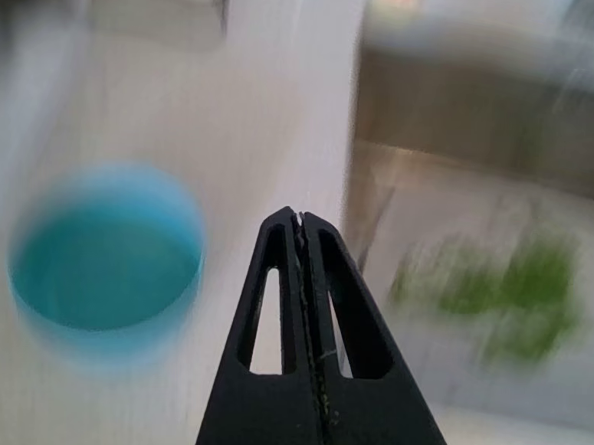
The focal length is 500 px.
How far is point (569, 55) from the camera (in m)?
0.527
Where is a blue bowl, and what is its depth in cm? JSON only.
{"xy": [108, 243], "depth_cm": 33.0}
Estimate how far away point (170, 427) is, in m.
0.299
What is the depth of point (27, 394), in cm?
30.6
